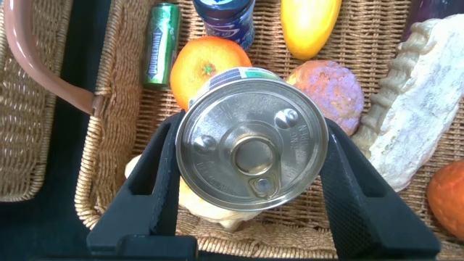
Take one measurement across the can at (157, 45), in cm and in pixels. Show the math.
Real size ≈ 3.1 cm
Opposite edges: (146, 44), (177, 47)
Size in the image = √((177 - 146)² + (47 - 44)²) = 31 px
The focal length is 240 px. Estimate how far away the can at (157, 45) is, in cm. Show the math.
Depth = focal length · real size / size in the image = 240 · 3.1 / 31 = 24.0 cm
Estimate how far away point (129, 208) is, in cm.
7.9
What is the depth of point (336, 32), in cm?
25.0
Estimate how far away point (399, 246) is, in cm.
6.7
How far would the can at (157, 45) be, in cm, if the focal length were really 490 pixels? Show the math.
Depth = focal length · real size / size in the image = 490 · 3.1 / 31 = 49.0 cm
